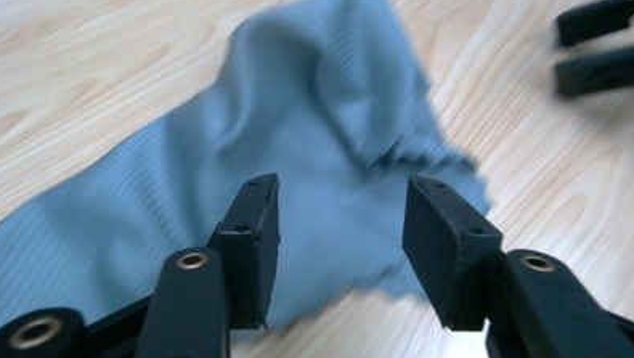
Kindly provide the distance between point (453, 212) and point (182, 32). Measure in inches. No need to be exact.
About 8 inches
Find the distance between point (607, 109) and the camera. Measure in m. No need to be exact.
About 0.22 meters
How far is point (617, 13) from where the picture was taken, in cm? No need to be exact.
About 22 centimeters
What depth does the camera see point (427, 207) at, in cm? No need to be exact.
About 9 centimeters
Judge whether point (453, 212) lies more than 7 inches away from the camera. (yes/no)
No
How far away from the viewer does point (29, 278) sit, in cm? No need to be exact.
About 13 centimeters
